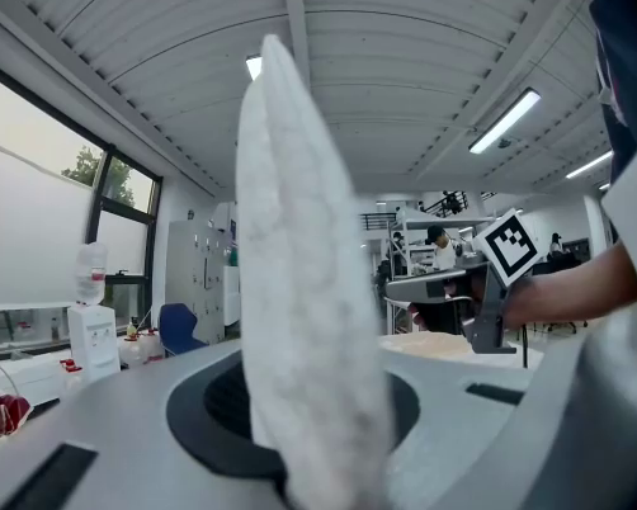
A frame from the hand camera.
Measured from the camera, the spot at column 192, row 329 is 1.74 m away.
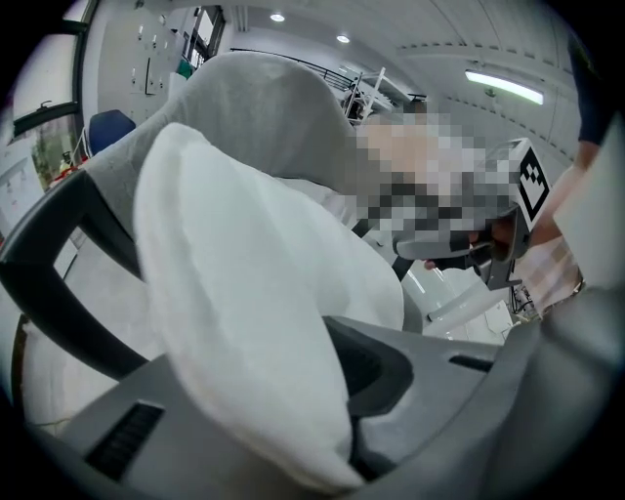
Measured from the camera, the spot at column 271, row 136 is 0.26 m away.
